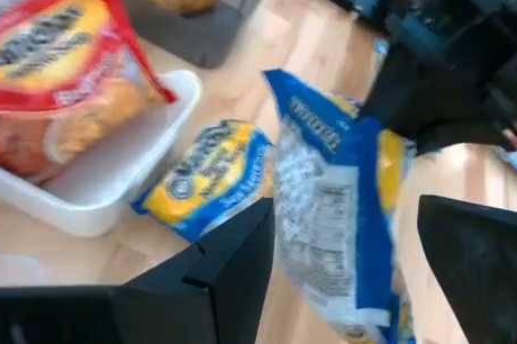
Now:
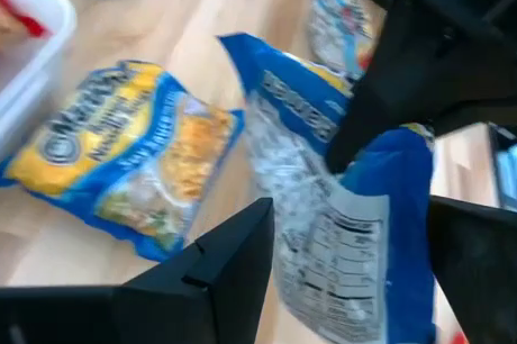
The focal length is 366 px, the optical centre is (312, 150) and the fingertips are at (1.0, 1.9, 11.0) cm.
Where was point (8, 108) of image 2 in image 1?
[150, 158]
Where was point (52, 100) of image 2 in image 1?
[179, 152]
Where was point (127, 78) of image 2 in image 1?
[230, 134]
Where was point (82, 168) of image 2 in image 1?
[195, 203]
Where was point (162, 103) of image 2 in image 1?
[254, 154]
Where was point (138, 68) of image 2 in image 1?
[237, 126]
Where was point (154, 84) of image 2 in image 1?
[249, 139]
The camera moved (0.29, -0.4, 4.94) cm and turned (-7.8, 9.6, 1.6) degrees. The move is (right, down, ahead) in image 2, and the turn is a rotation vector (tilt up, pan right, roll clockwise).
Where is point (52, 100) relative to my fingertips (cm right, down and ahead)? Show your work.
Same point in image 1: (179, 152)
Lens distortion: too large to triangulate
Estimated depth: about 23.5 cm
Right of the camera: about -17.0 cm
Down from the camera: about -3.3 cm
Offset = (right, down, depth) - fingertips = (-17.0, -3.3, 23.5) - (1.0, 1.9, 11.0) = (-18.0, -5.2, 12.5) cm
Would the fingertips close on that exact spot? no
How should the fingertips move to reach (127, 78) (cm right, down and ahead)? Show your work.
Same point in image 1: (230, 134)
Lens distortion: small
Without the rotation = (230, 134) rotated by (7.8, -9.6, -1.6) degrees = (159, 84)
Parallax in x = 159 - 127 = 32 px
Pixels from centre = 159 - 312 = -153 px
Depth = (focal length * move right - pixels from centre * move ahead) / parallax = (366 * 0.29 - (-153) * 4.94) / 32 = (106.14 - (-755.82)) / 32 = 861.96 / 32 = 26.9 cm
Right of the camera = (x - centre x) * depth / focal length = (127 - 312) * 26.9 / 366 = -13.6 cm
Down from the camera = (y - centre y) * depth / focal length = (78 - 150) * 26.9 / 366 = -5.3 cm
Offset = (right, down, depth) - fingertips = (-13.6, -5.3, 26.9) - (1.0, 1.9, 11.0) = (-14.6, -7.2, 15.9) cm
Would the fingertips close on that exact spot? no
